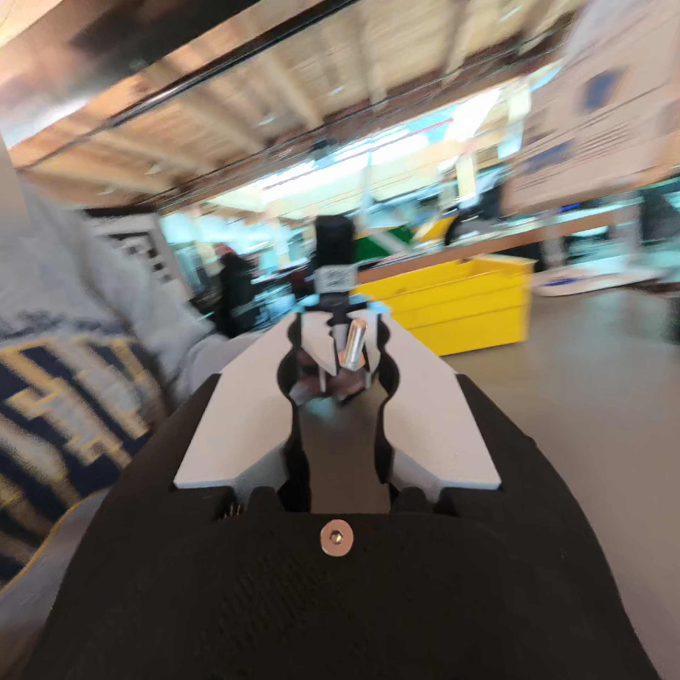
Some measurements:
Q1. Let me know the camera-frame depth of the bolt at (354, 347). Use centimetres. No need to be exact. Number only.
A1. 17

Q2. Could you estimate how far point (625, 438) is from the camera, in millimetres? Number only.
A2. 203

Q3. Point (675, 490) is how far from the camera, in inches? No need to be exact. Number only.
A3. 6

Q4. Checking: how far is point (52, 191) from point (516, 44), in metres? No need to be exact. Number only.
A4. 7.63

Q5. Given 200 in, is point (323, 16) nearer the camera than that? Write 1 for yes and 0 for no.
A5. 1

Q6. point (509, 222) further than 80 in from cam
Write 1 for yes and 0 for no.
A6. 0

